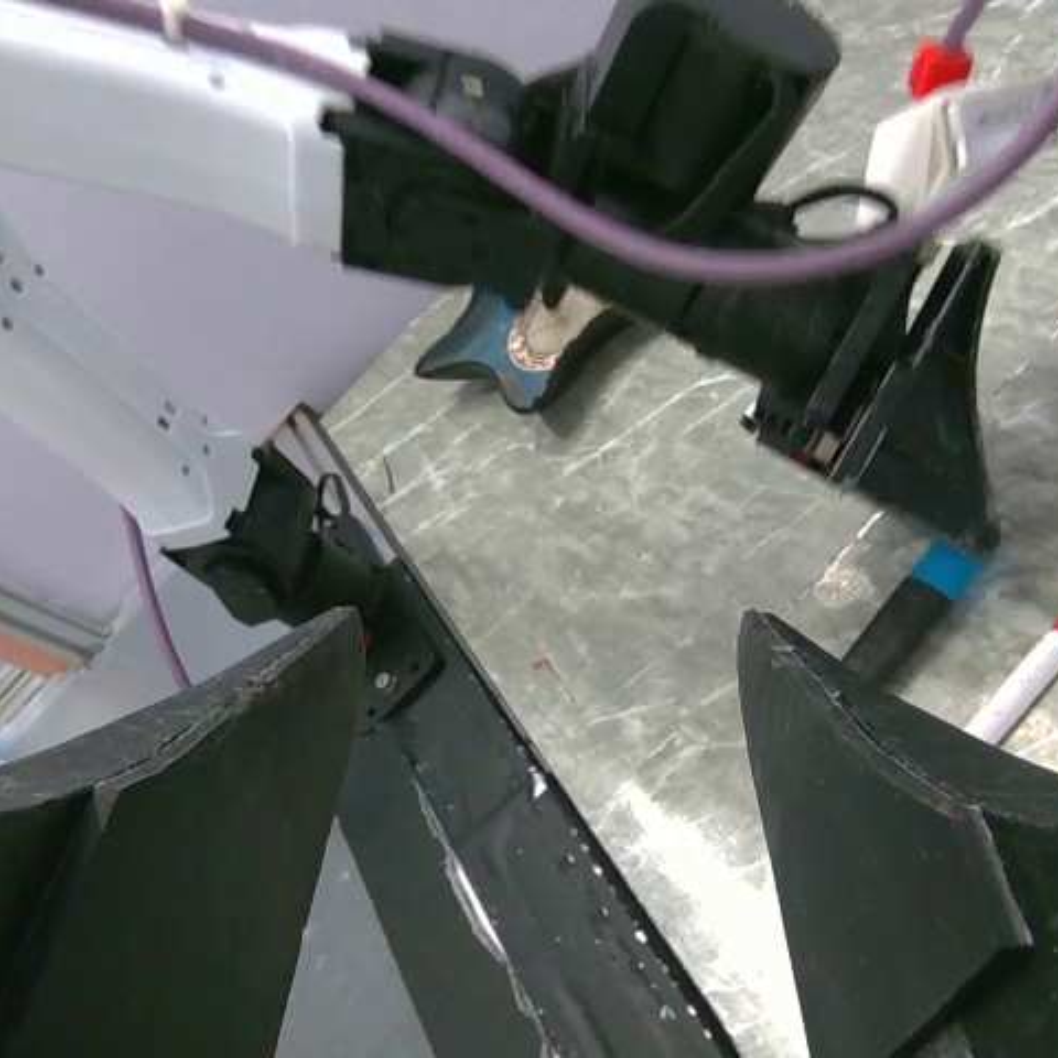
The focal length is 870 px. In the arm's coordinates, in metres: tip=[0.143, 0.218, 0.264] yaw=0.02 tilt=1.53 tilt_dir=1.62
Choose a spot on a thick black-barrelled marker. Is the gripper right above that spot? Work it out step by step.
Thick black-barrelled marker: at (929, 594)
Spot straight below the gripper: (951, 920)
Error right in the picture ≈ 0.025 m (as if seen from straight overhead; perspective puts the point's pixel left of the landing spot)
Error up in the picture ≈ 0.127 m
Picture right, in the arm's axes = (cos(yaw), sin(yaw)) = (cos(0.02), sin(0.02)) = (1.000, 0.020)
Picture up, in the arm's axes = (-sin(yaw), cos(yaw)) = (-0.020, 1.000)
Move = error right × picture right + error up × picture up = 0.025 × (1.000, 0.020) + 0.127 × (-0.020, 1.000) = (0.022, 0.128) m
Goal = tip + move = (0.143, 0.218) + (0.022, 0.128) = (0.165, 0.346) m
Length of the move = √(0.022² + 0.128²) = 0.130 m
Lined up (within 0.02 m)? 0.130 ≥ 0.02, so no
